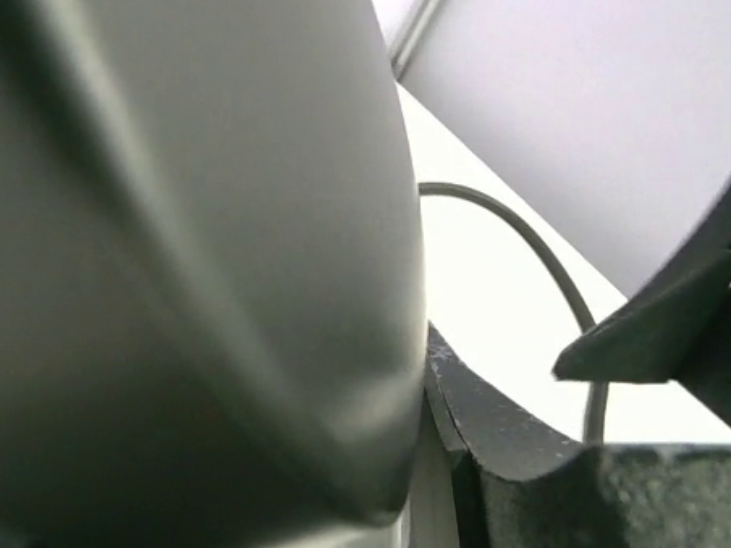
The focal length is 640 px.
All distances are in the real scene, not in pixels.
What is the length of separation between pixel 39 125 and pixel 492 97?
85.7 centimetres

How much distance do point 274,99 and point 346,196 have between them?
1.7 cm

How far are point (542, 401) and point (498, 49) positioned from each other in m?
0.496

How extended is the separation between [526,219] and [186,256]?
749 millimetres

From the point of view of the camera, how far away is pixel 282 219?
62 mm

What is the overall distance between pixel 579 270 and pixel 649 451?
28.72 inches

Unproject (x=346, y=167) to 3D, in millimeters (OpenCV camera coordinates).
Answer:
(-2, -13, 79)

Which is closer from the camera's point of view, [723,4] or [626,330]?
[626,330]

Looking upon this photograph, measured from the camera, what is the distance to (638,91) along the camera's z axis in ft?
2.380

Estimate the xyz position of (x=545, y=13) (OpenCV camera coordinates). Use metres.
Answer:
(0.224, -0.324, 0.776)

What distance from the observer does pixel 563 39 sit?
768 mm

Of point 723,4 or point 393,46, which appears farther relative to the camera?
point 393,46

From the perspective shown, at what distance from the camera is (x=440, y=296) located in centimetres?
57.8

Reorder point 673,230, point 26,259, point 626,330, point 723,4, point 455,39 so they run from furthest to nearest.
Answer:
point 455,39 > point 673,230 > point 723,4 > point 626,330 > point 26,259

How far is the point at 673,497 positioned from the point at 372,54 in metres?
0.083

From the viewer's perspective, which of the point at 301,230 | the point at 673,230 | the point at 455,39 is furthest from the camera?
the point at 455,39

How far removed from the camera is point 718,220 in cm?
26.1

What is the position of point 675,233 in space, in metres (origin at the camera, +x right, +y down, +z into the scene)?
(0.359, -0.047, 0.732)

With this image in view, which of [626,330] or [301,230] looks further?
[626,330]

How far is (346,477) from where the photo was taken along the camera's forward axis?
0.065 metres

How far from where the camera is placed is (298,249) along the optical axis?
2.51 inches

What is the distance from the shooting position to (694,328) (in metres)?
0.266

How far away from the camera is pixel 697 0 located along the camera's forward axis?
66.8 cm
